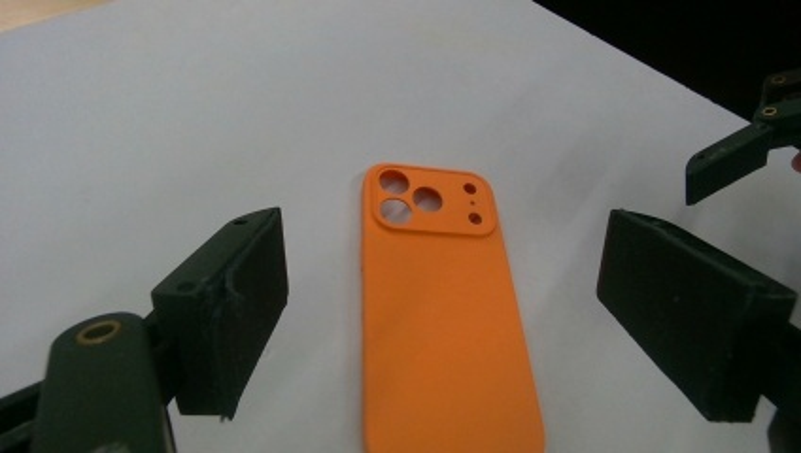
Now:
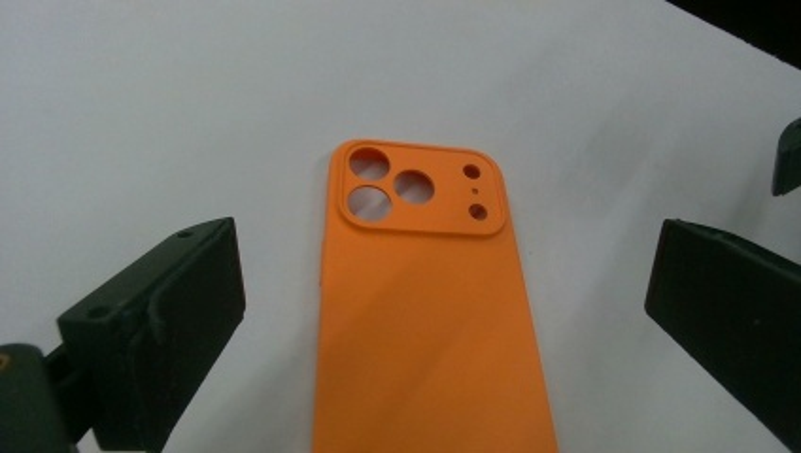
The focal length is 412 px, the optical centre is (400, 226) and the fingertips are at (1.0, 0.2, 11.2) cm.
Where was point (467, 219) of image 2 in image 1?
[467, 224]
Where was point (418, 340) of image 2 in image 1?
[434, 311]
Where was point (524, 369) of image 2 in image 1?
[510, 335]
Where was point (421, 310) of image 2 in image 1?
[436, 289]
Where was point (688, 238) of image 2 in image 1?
[629, 226]
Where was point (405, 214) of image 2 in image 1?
[421, 219]
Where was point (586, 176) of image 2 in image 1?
[556, 193]
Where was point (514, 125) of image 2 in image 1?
[501, 153]
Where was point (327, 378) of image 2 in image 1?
[371, 337]
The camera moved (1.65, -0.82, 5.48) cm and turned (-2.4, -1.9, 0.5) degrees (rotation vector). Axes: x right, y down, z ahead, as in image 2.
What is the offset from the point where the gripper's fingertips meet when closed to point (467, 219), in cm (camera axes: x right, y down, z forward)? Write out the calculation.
Same point in image 1: (467, 224)
Lens distortion: small
Corrected for the turn = (467, 224) rotated by (2.4, 1.9, -0.5) degrees = (481, 206)
Disparity in x = 481 − 467 = 14 px
Pixels from centre = 481 − 400 = 81 px
Depth = (focal length × move right − pixels from centre × move ahead) ÷ disparity = (412 × 1.65 − 81 × 5.48) ÷ 14 = (679.8 − 443.88) ÷ 14 = 235.92 ÷ 14 = 16.9 cm
Right of the camera = (x − centre x) × depth ÷ focal length = (467 − 400) × 16.9 ÷ 412 = 2.7 cm
Down from the camera = (y − centre y) × depth ÷ focal length = (219 − 226) × 16.9 ÷ 412 = -0.3 cm
Offset = (right, down, depth) − fingertips = (2.7, -0.3, 16.9) − (1.0, 0.2, 11.2) = (1.7, -0.5, 5.7) cm
Is that point where the fingertips would close? no
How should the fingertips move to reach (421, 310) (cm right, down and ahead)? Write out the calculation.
Same point in image 1: (436, 289)
Lens distortion: small
Corrected for the turn = (436, 289) rotated by (2.4, 1.9, -0.5) degrees = (450, 271)
Disparity in y = 271 − 310 = -39 px
Pixels from centre = 271 − 226 = 45 px
Depth = (focal length × move down − pixels from centre × move ahead) ÷ disparity = (412 × (-0.82) − 45 × 5.48) ÷ (-39) = (-337.84 − 246.6) ÷ (-39) = -584.44 ÷ (-39) = 15.0 cm
Right of the camera = (x − centre x) × depth ÷ focal length = (421 − 400) × 15.0 ÷ 412 = 0.8 cm
Down from the camera = (y − centre y) × depth ÷ focal length = (310 − 226) × 15.0 ÷ 412 = 3.1 cm
Offset = (right, down, depth) − fingertips = (0.8, 3.1, 15.0) − (1.0, 0.2, 11.2) = (-0.2, 2.9, 3.8) cm
Is that point where the fingertips would close? no
